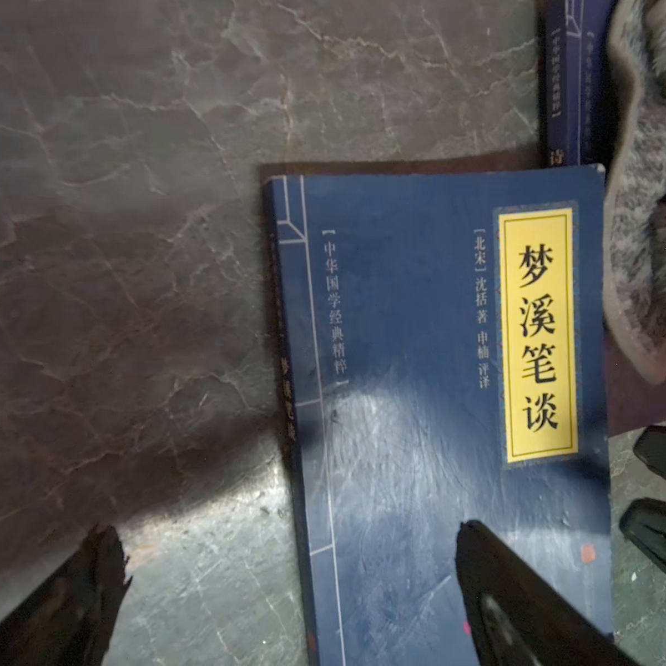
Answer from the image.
**If the gripper needs to reach the book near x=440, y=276, does it go left or right from the camera's viewpoint?**
Right.

**In the camera's view, shifting the gripper which way, right or left, would widen the sideways gap to the book?**
Left.

